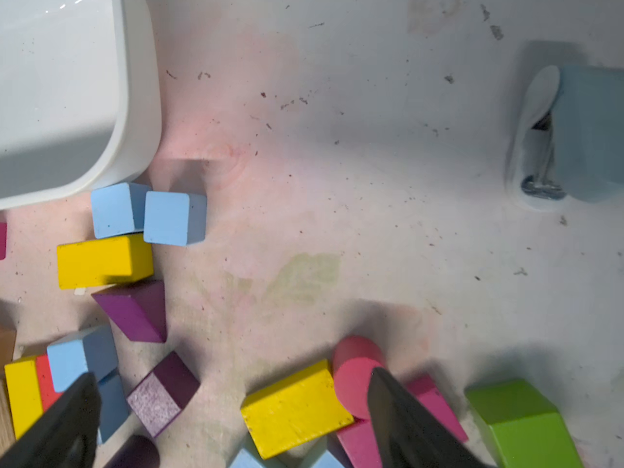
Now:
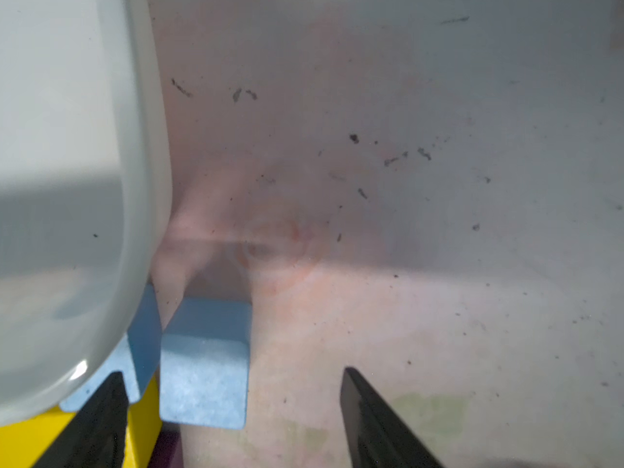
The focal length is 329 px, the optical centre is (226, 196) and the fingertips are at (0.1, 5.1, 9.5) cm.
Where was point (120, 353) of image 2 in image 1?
[125, 200]
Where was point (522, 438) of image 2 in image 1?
[378, 285]
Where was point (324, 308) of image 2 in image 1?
[248, 198]
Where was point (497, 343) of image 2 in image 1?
[356, 217]
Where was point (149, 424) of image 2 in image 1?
[142, 258]
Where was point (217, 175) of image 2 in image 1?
[188, 121]
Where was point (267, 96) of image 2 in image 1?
[215, 75]
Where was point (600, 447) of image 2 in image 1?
[434, 292]
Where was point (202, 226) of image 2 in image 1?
[179, 150]
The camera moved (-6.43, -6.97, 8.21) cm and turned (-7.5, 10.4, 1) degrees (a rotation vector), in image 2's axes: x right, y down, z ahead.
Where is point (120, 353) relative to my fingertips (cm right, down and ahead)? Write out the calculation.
In image 1: (125, 200)
Lens distortion: small
Without the rotation = (125, 200) rotated by (7.5, -10.4, -1) degrees = (54, 158)
Shift in y = 158 - 353 = -195 px
Pixels from centre = 158 - 196 = -38 px
Depth = (focal length * move down - pixels from centre * move ahead) / shift = (329 * (-6.97) - (-38) * 8.21) / (-195) = (-2293.13 - (-311.98)) / (-195) = -1981.15 / (-195) = 10.2 cm
Right of the camera ~ -3.3 cm
Down from the camera ~ 4.6 cm
From the fingertips = (right, down, depth) - fingertips = (-3.3, 4.6, 10.2) - (0.1, 5.1, 9.5) = (-3.4, -0.5, 0.7) cm
If I closed now, would that point be between the fingertips? maybe
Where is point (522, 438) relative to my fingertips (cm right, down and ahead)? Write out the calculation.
In image 1: (378, 285)
Lens distortion: small
Without the rotation = (378, 285) rotated by (7.5, -10.4, -1) degrees = (309, 234)
Shift in x = 309 - 522 = -213 px
Pixels from centre = 309 - 226 = 83 px
Depth = (focal length * move right - pixels from centre * move ahead) / shift = (329 * (-6.43) - 83 * 8.21) / (-213) = (-2115.47 - 681.43) / (-213) = -2796.9 / (-213) = 13.1 cm
Right of the camera ~ 11.9 cm
Down from the camera ~ 9.0 cm
From the fingertips = (right, down, depth) - fingertips = (11.9, 9.0, 13.1) - (0.1, 5.1, 9.5) = (11.8, 3.9, 3.6) cm
If I closed now, would that point be between the fingertips? no
